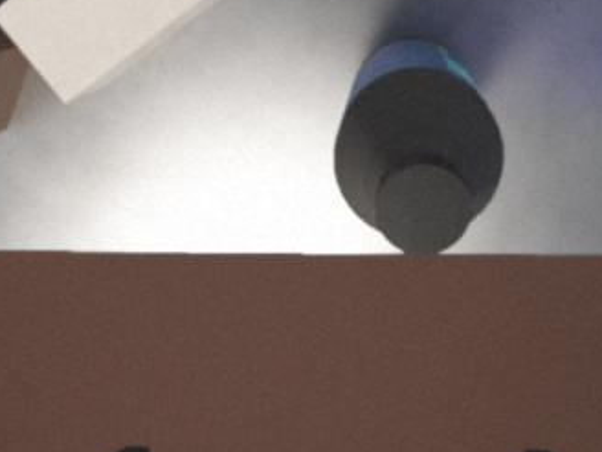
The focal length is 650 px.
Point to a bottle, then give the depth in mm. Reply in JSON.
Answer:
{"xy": [421, 127], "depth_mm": 221}

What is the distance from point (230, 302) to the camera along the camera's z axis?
4.394ft

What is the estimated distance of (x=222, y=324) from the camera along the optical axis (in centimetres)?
136.1

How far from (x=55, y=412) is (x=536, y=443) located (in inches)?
42.38

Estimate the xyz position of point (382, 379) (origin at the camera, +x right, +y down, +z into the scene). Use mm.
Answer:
(174, 326, 1363)

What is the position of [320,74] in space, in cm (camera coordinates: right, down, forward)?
(1.1, -8.2, 36.5)

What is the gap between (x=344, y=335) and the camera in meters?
1.334

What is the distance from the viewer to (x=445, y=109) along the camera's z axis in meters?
0.227

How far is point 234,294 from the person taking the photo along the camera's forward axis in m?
1.332

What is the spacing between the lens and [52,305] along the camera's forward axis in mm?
1397

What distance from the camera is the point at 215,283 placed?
4.356 ft

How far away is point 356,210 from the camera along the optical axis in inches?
9.98
